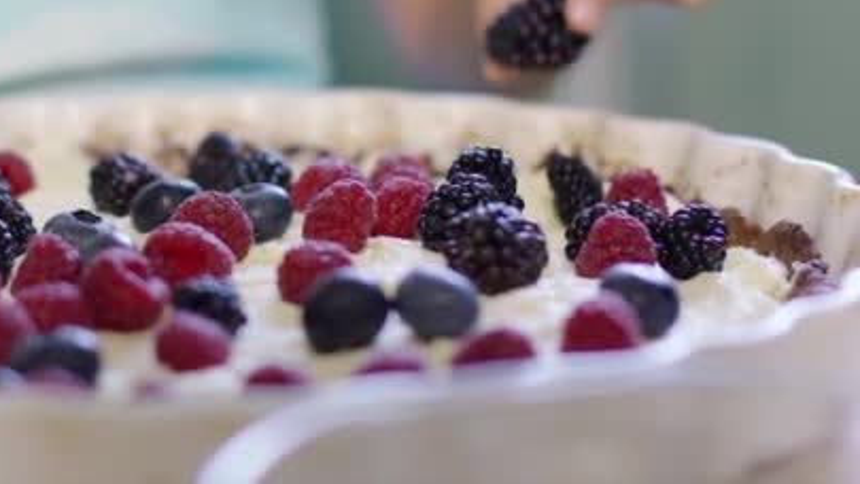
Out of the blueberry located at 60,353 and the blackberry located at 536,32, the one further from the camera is the blackberry.
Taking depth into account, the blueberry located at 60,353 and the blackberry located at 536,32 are 22.4 cm apart.
